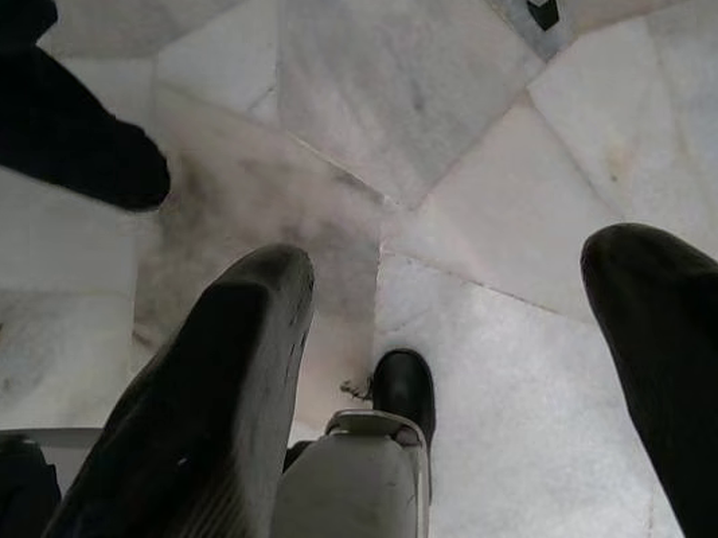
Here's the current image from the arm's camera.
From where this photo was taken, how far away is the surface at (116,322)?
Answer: 66.6 cm.
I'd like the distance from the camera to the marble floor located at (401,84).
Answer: 60.7 cm.
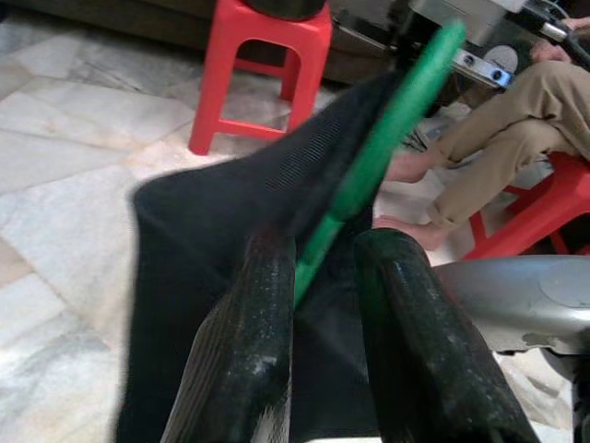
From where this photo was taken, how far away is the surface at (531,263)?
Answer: 30.0 cm.
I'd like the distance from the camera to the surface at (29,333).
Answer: 69.1 cm.
